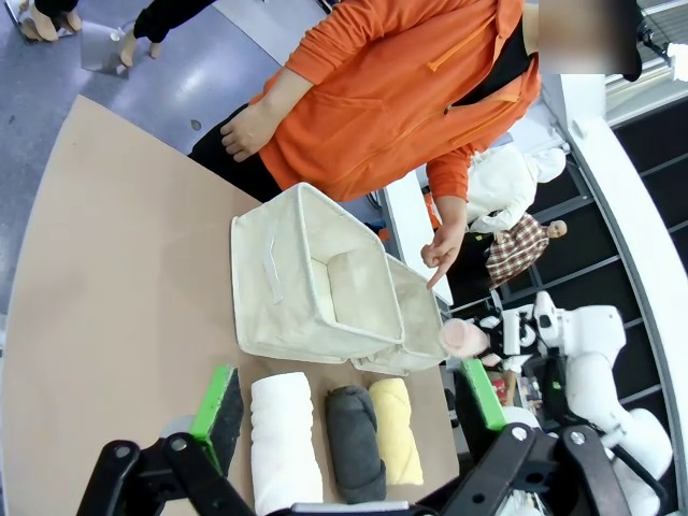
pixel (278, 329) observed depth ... 50 centimetres.
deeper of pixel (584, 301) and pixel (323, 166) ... Pixel (584, 301).
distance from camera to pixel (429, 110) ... 64 centimetres.
